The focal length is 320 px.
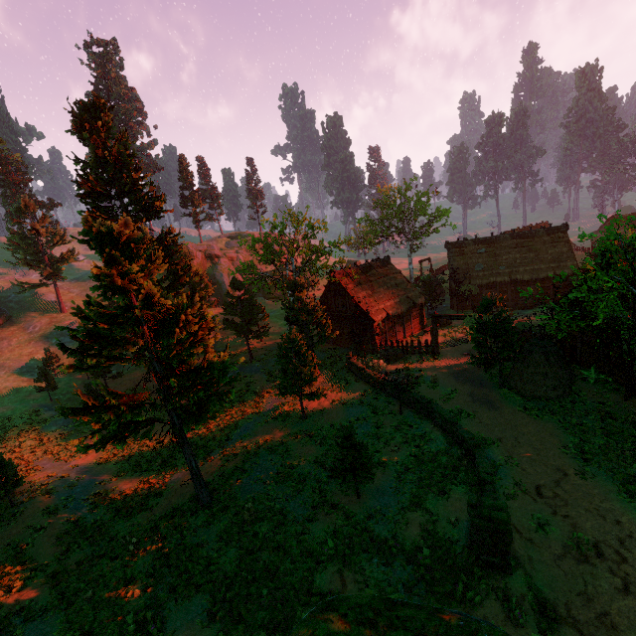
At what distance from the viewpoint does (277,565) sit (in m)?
11.9

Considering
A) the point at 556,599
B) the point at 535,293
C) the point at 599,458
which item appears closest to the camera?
the point at 556,599

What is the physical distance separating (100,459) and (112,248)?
18.1 meters

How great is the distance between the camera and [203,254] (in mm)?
57844

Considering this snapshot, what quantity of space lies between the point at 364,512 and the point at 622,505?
961 cm

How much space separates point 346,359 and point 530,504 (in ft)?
52.4

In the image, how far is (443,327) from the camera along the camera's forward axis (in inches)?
1312

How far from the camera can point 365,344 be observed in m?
28.1

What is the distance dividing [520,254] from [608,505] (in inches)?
1201

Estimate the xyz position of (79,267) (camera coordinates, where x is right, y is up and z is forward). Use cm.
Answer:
(-5764, 1210, 7669)

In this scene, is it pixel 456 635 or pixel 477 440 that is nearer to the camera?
pixel 456 635

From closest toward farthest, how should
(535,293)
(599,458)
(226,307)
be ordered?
1. (599,458)
2. (226,307)
3. (535,293)

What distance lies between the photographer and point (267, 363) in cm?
3241

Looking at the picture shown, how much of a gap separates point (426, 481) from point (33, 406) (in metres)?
34.6

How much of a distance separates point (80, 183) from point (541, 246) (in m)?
43.1

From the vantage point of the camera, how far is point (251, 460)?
59.8 feet

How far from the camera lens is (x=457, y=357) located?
26094 mm

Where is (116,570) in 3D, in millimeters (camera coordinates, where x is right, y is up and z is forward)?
(-8078, -10153, 12766)

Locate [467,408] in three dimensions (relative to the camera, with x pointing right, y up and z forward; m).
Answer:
(9.23, -5.61, 19.62)

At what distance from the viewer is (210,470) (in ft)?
60.8

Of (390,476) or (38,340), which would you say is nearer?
(390,476)

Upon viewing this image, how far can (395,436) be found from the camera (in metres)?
18.0

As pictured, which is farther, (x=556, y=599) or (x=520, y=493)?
(x=520, y=493)
